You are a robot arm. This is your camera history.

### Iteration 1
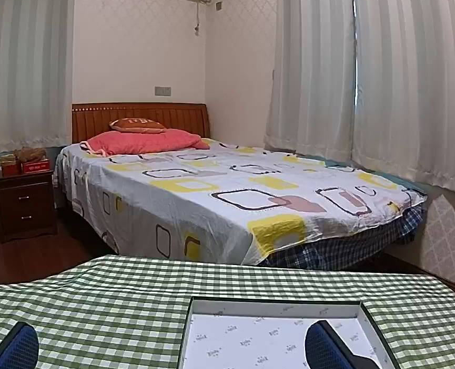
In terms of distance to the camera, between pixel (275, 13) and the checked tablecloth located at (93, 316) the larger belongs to pixel (275, 13).
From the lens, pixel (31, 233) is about 2.04 m away.

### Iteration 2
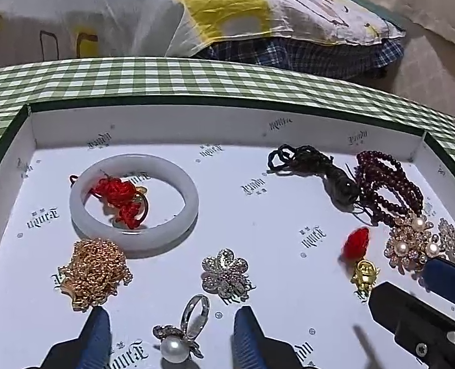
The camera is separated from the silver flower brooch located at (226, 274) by 0.14 m.
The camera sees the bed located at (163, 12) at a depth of 0.43 m.
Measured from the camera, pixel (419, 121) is 0.43 m away.
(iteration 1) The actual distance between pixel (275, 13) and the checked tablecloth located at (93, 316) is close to 2.71 m.
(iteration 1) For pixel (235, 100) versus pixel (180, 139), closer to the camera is pixel (180, 139).
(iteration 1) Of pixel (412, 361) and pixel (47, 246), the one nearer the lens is pixel (412, 361).
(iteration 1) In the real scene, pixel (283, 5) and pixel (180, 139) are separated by 1.39 m, point to point.
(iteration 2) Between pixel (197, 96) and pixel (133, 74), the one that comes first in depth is pixel (197, 96).
